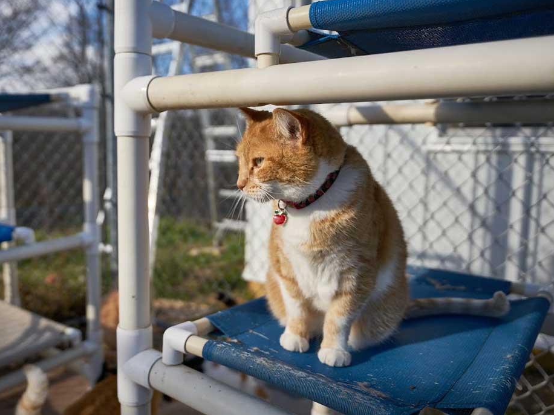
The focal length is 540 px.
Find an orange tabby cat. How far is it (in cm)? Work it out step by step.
Pixel: (331, 238)
Edges: (263, 112), (384, 339)
Apparent size = sqrt((384 - 263)**2 + (339 - 112)**2) = 257 px
True size ~ 34.0 cm
Depth = focal length * true size / apparent size = 540 * 34.0 / 257 = 71.4 cm
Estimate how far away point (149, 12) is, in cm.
66.0
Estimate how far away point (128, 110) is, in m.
0.650
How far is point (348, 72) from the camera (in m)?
0.495
